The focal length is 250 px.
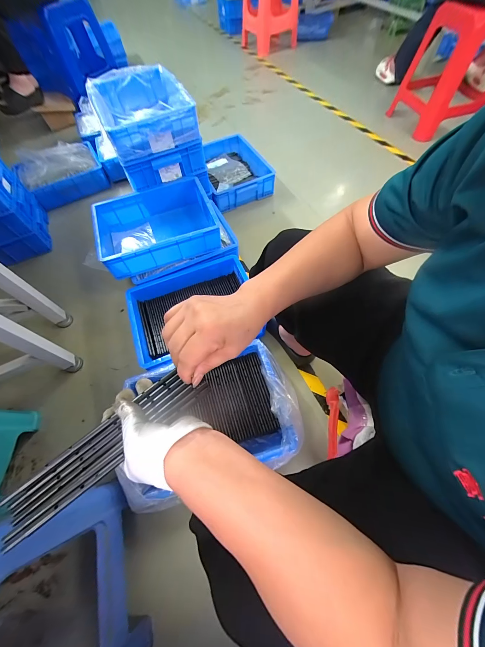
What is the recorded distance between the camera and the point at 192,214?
41.10 inches

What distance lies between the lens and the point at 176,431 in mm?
252

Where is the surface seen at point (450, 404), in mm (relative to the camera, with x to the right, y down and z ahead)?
(142, 55, 171)

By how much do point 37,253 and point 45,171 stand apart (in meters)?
0.482

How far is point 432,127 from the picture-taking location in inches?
51.07

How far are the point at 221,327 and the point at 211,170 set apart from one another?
1425 mm

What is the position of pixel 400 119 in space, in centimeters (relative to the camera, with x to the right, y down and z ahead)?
(93.7, -120.6, 148.0)

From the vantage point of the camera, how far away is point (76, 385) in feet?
2.693

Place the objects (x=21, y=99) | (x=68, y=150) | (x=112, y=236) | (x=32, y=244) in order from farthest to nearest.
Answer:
(x=21, y=99), (x=68, y=150), (x=32, y=244), (x=112, y=236)

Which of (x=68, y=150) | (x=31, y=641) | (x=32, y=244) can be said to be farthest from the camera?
(x=68, y=150)

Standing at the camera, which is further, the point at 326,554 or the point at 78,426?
the point at 78,426

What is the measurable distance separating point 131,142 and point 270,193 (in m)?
0.639

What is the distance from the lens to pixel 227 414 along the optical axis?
0.689 metres

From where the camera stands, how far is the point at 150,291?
0.898 meters

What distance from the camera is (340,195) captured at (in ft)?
5.184

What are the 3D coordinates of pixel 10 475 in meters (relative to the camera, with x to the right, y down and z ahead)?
(-0.657, 0.432, 0.710)

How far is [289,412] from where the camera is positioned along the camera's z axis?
24.77 inches

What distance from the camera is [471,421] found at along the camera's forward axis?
15.6 centimetres

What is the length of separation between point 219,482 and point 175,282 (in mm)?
783

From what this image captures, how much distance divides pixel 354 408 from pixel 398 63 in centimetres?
193.5

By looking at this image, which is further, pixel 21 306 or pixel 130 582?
pixel 21 306

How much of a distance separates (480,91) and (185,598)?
7.381 feet

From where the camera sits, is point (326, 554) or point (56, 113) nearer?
point (326, 554)
